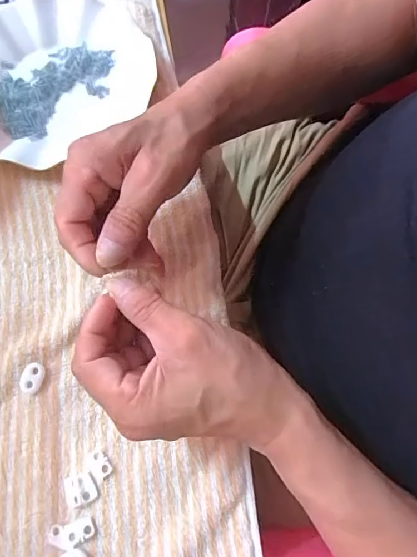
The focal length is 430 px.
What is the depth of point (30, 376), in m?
0.312
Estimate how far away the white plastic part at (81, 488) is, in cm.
29.0
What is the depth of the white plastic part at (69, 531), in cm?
28.3
